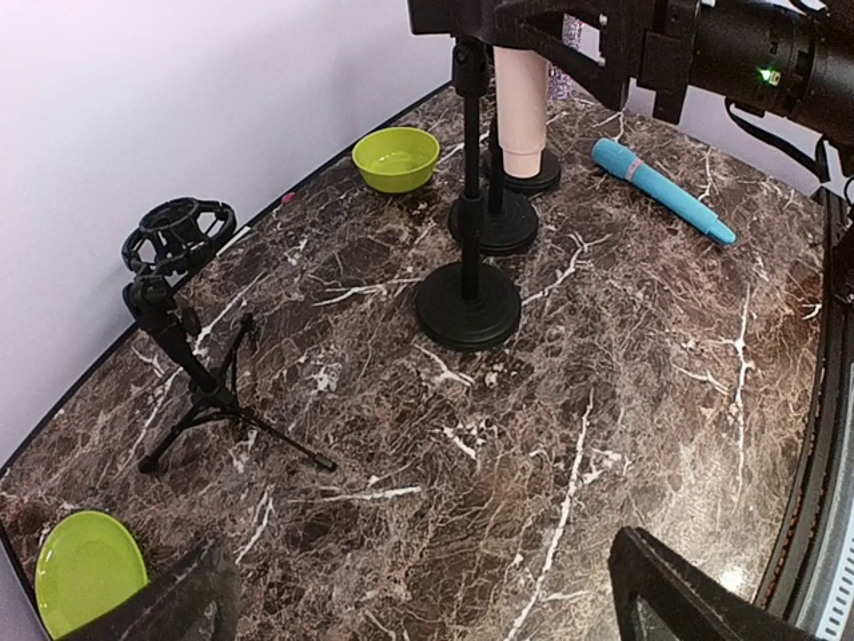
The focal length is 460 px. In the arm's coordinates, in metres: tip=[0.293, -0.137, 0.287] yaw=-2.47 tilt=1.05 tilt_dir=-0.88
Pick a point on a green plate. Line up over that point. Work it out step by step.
Green plate: pixel (90, 568)
Where the gripper would land: (442, 600)
Offset right in the picture ≈ -0.336 m
Offset up in the picture ≈ -0.009 m (measured parallel to the ground, though from here the point appears above the landing spot)
Picture right, in the arm's axes = (cos(yaw), sin(yaw)) = (cos(-2.47), sin(-2.47)) = (-0.783, -0.622)
Picture up, in the arm's axes = (-sin(yaw), cos(yaw)) = (0.622, -0.783)
Move = offset right × picture right + offset up × picture up = -0.336 × (-0.783, -0.622) + (-0.009) × (0.622, -0.783) = (0.257, 0.216) m
New position = tip + move = (0.293, -0.137) + (0.257, 0.216) = (0.550, 0.079) m
Distance to move = √(0.257² + 0.216²) = 0.336 m
Lined up before the move (within 0.02 m)? 0.336 ≥ 0.02, so no
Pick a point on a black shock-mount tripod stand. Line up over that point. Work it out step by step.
Black shock-mount tripod stand: pixel (170, 233)
Where the gripper would land: (442, 600)
Offset right in the picture ≈ -0.187 m
Offset up in the picture ≈ 0.221 m
Picture right, in the arm's axes = (cos(yaw), sin(yaw)) = (cos(-2.47), sin(-2.47)) = (-0.783, -0.622)
Picture up, in the arm's axes = (-sin(yaw), cos(yaw)) = (0.622, -0.783)
Move = offset right × picture right + offset up × picture up = -0.187 × (-0.783, -0.622) + 0.221 × (0.622, -0.783) = (0.284, -0.057) m
New position = tip + move = (0.293, -0.137) + (0.284, -0.057) = (0.577, -0.194) m
Distance to move = √(0.284² + (-0.057)²) = 0.290 m
Lined up before the move (within 0.02 m)? 0.290 ≥ 0.02, so no
